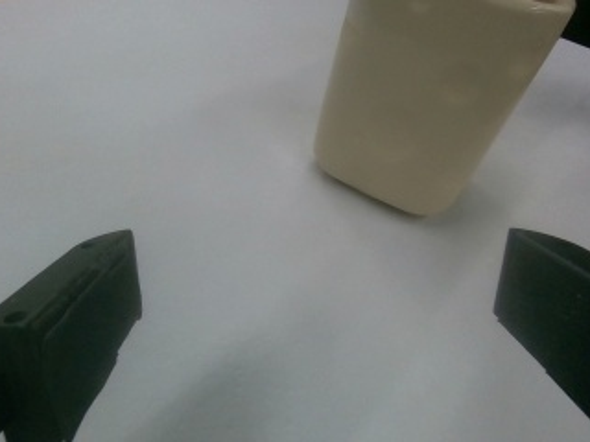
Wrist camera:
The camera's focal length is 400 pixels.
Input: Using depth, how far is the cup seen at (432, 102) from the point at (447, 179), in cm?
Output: Estimated: 4.0 centimetres.
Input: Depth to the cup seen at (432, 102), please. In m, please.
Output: 0.168 metres.
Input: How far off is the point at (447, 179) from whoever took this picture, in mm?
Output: Roughly 190 millimetres.
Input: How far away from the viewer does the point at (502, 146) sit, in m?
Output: 0.291 metres.
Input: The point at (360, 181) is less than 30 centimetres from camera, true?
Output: yes
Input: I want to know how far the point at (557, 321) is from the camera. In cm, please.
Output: It's 7.7 centimetres away.
